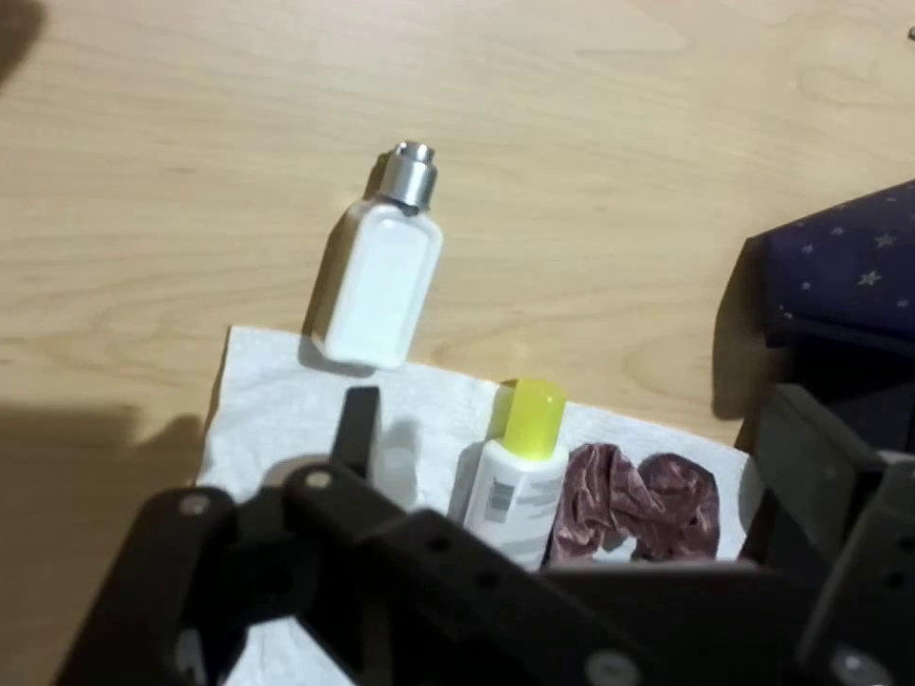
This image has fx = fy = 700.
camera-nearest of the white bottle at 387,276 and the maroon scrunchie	The white bottle
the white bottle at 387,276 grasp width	4.1 cm
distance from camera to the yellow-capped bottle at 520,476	28.4 cm
